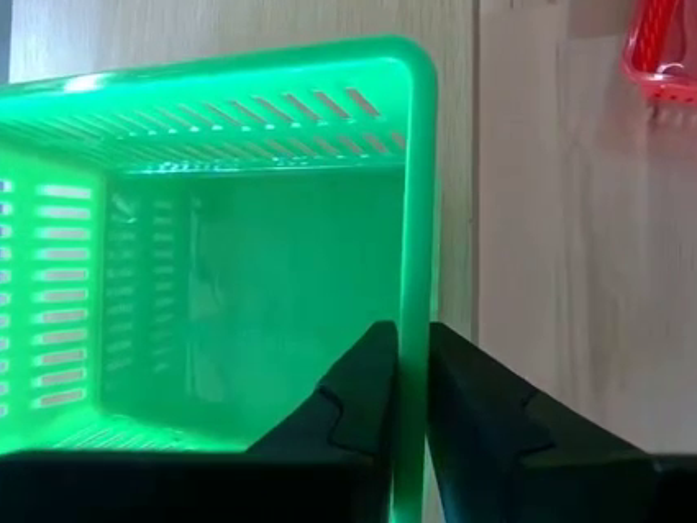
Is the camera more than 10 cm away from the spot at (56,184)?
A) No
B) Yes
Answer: B
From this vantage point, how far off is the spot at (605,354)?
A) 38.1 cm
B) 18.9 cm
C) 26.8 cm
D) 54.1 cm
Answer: C
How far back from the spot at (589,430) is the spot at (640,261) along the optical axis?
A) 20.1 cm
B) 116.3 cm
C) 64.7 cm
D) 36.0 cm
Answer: A
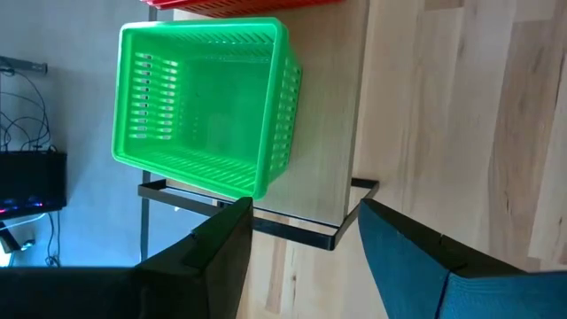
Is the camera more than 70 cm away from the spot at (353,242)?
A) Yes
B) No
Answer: B
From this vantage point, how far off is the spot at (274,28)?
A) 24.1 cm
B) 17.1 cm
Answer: B
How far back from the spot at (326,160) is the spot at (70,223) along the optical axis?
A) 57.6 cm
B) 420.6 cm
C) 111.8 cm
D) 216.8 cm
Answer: D
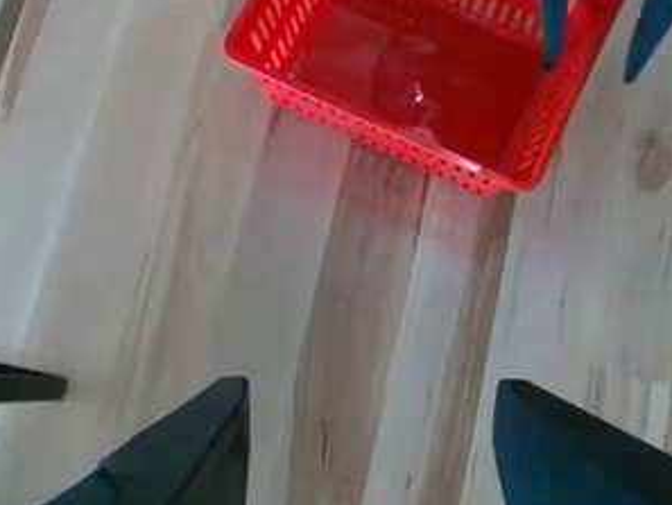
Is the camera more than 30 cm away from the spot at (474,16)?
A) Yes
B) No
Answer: A
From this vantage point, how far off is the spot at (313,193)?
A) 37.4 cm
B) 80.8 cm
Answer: A
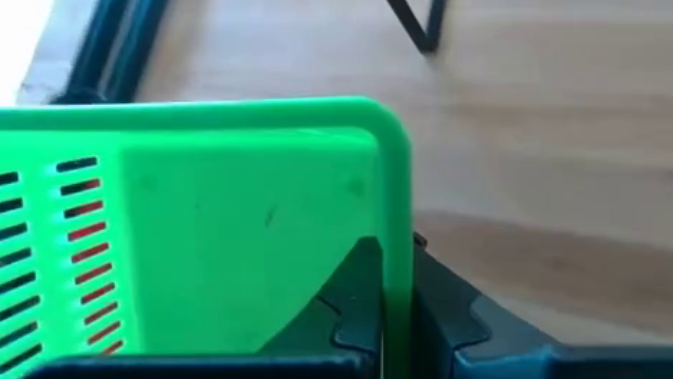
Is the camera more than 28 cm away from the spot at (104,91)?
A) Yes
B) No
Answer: A
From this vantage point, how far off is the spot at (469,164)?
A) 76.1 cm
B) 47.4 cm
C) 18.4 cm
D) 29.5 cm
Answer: D
